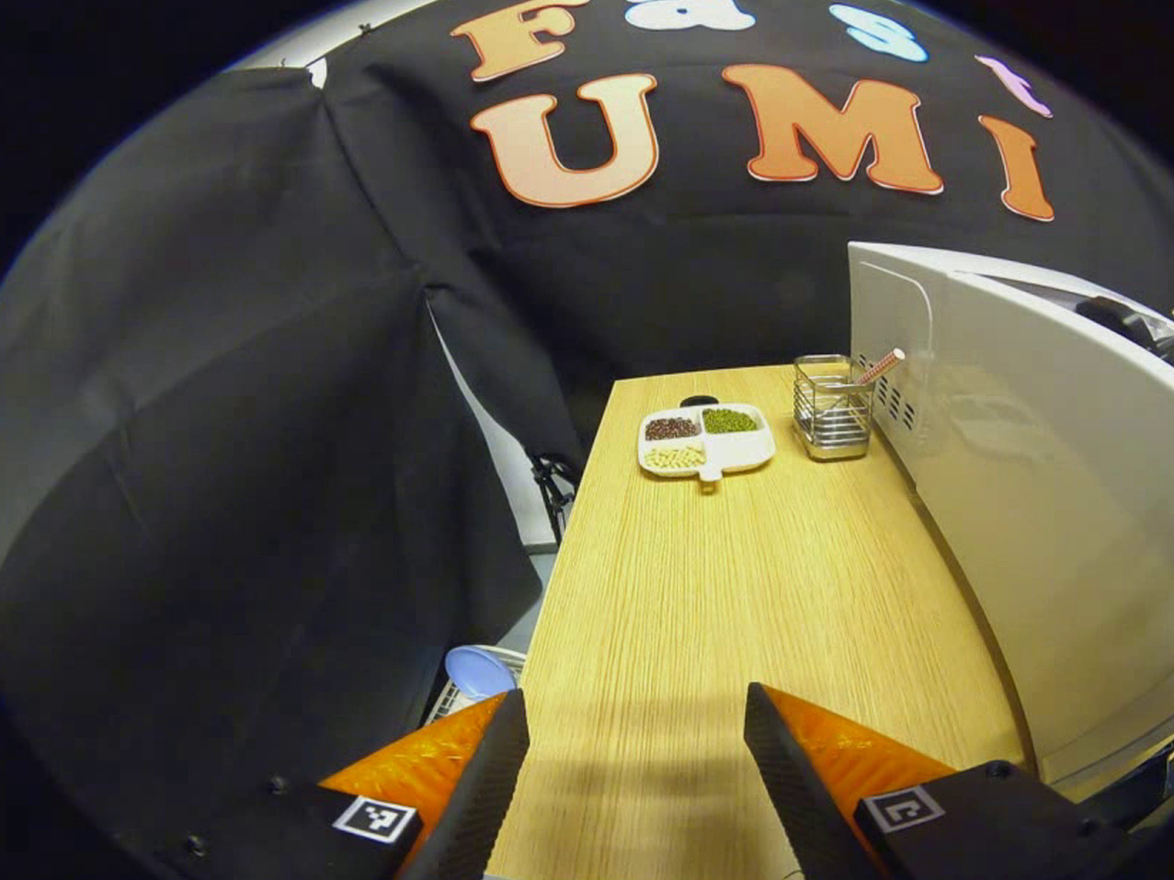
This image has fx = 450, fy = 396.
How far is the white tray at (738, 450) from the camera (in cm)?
55.3
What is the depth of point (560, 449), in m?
1.04
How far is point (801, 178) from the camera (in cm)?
52.1
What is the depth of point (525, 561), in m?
1.19
